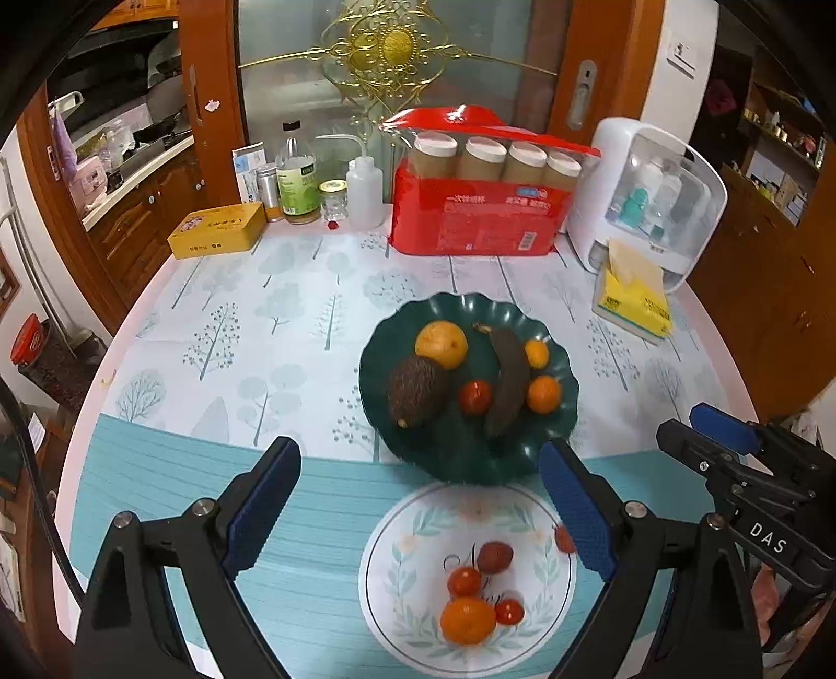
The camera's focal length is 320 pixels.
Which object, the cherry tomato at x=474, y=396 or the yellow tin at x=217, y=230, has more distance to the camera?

The yellow tin.

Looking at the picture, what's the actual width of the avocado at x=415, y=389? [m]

0.055 metres.

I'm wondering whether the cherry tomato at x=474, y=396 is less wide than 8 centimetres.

Yes.

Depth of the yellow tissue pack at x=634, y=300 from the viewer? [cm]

39.9 centimetres.

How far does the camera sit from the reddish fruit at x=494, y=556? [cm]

22.4 centimetres.

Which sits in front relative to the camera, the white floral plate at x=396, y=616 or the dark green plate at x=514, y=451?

The white floral plate.

